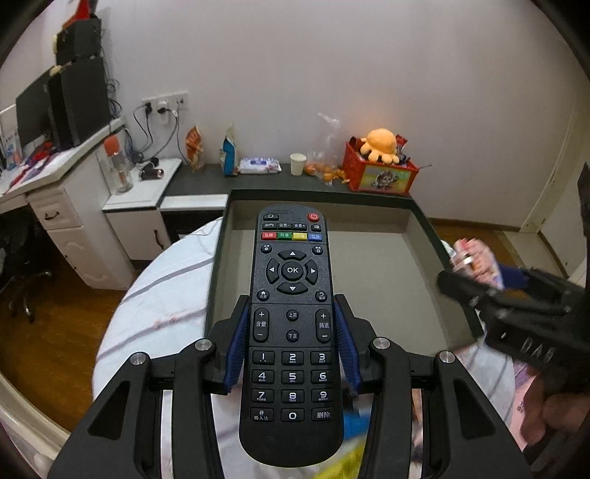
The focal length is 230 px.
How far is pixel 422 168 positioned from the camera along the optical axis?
115.8 centimetres

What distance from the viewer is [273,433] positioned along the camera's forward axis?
0.221 ft

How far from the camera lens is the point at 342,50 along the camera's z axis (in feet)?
2.301

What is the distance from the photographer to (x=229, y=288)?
0.802 ft

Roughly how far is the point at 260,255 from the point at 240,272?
0.488 feet

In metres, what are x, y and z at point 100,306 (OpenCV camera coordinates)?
(-1.006, 0.338, 0.860)

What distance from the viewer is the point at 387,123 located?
96.0 centimetres

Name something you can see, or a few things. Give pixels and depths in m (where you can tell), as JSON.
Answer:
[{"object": "white desk", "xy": [55, 192]}, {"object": "black remote control", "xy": [292, 324], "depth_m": 0.099}, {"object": "striped white cloth", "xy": [162, 306], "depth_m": 0.221}]

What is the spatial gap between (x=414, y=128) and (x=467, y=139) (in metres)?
0.458

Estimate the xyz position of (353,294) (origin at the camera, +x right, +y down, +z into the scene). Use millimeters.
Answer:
(76, 61, 255)

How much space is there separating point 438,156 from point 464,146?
0.235 m

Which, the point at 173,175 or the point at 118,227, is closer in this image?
the point at 118,227

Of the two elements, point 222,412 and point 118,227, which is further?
point 118,227

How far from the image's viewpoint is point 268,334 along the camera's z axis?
0.095 meters

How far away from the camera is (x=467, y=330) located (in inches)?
7.33

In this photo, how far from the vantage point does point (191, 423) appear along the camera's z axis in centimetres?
4.1

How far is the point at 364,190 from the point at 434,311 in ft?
2.756

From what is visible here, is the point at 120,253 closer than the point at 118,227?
No
